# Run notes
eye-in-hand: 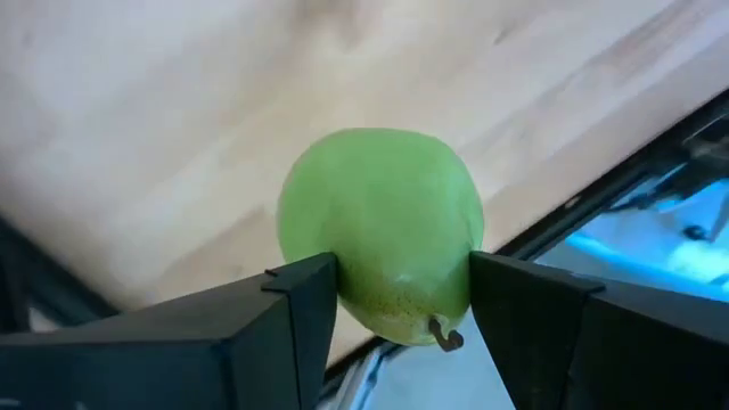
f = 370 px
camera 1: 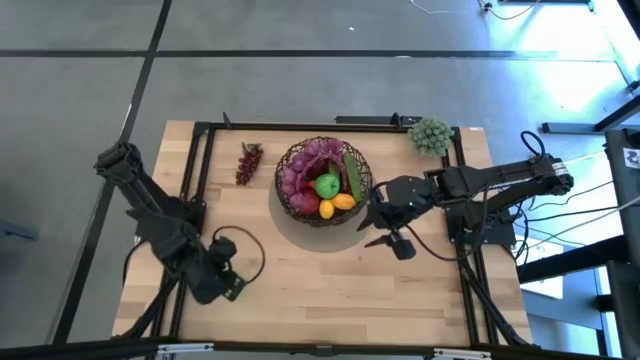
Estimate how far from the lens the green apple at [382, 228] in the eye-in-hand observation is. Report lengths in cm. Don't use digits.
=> eleven centimetres
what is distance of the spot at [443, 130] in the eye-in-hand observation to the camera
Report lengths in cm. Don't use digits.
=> twenty-four centimetres
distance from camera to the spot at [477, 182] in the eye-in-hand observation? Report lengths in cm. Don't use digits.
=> twenty-six centimetres
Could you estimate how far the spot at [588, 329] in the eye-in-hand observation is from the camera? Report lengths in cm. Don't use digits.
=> six centimetres
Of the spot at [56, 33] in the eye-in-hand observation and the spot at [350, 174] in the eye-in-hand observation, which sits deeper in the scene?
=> the spot at [56, 33] in the eye-in-hand observation
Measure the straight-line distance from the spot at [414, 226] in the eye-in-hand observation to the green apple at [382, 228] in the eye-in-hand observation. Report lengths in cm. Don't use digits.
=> one centimetre
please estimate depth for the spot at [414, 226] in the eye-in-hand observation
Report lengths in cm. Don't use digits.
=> eleven centimetres
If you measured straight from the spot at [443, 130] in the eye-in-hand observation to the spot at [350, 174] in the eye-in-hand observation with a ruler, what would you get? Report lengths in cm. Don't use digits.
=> fourteen centimetres
